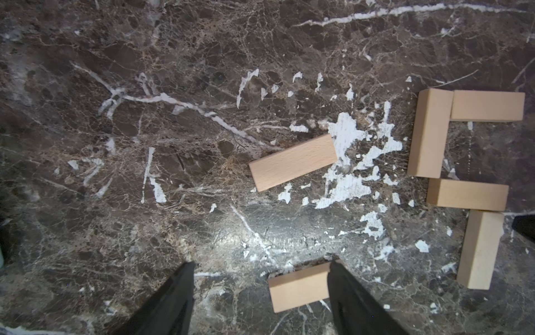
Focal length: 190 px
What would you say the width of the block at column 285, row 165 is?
Close to 29 millimeters.
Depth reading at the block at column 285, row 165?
The depth is 191 millimeters.
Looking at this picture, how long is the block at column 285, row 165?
I'd say 89 millimeters.
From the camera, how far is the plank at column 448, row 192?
Close to 212 millimeters.
